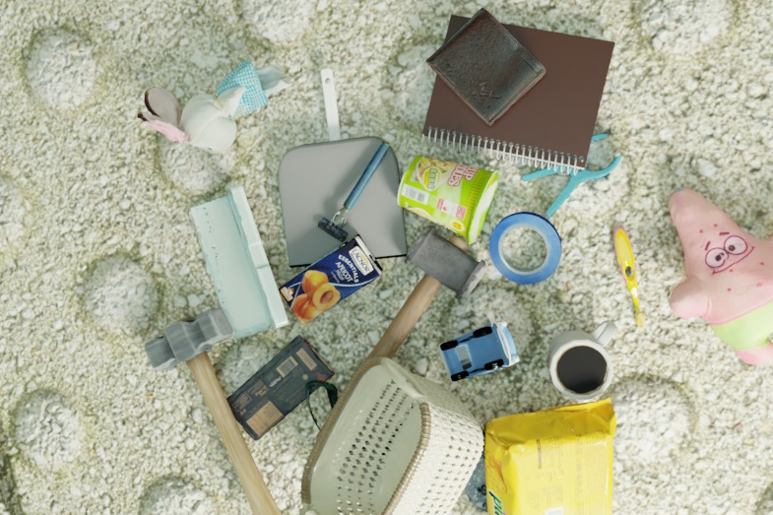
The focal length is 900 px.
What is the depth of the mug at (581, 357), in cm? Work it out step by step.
Opposite edges: (580, 330), (580, 403)
Actual size across the line of sight ≈ 9.1 cm
Apparent size = 403 − 330 = 73 px
Distance from the camera = focal length × actual size ÷ apparent size = 900 × 9.1 ÷ 73 = 112.2 cm
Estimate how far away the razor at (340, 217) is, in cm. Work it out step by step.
Opposite edges: (390, 146), (323, 231)
Actual size across the line of sight ≈ 14.2 cm
Apparent size = √((390 − 323)² + (231 − 146)²) = 108 px
Distance from the camera = focal length × actual size ÷ apparent size = 900 × 14.2 ÷ 108 = 118.3 cm
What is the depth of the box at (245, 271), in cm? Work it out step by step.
Opposite edges: (215, 198), (260, 331)
Actual size across the line of sight ≈ 19.0 cm
Apparent size = √((260 − 215)² + (331 − 198)²) = 140 px
Distance from the camera = focal length × actual size ÷ apparent size = 900 × 19.0 ÷ 140 = 122.1 cm
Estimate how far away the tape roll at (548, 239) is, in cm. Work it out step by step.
Opposite edges: (488, 248), (562, 249)
Actual size across the line of sight ≈ 9.5 cm
Apparent size = √((562 − 488)² + (249 − 248)²) = 74 px
Distance from the camera = focal length × actual size ÷ apparent size = 900 × 9.5 ÷ 74 = 115.5 cm
